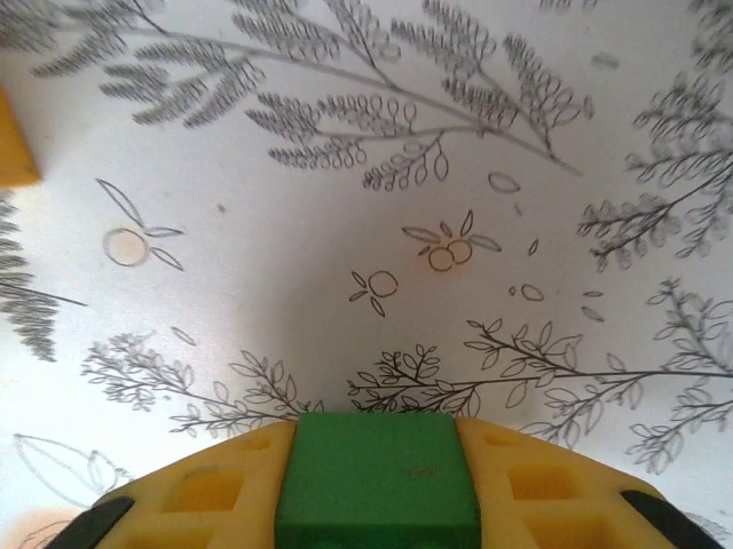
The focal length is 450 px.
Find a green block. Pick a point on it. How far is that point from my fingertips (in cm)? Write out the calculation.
Where the fingertips would meet: at (375, 444), depth ≈ 9.3 cm
Green block: at (376, 488), depth ≈ 7.2 cm
Forward = object depth - fingertip depth = 7.2 - 9.3 = -2.1 cm
Right of the fingertips ≈ 0.0 cm
Down from the fingertips ≈ -0.1 cm
Straight-line distance = √(forward² + right² + down²) = √((-2.1)² + 0.0² + (-0.1)²) = 2.1 cm
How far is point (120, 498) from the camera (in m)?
0.06
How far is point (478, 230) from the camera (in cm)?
8.8
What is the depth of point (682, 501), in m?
0.11
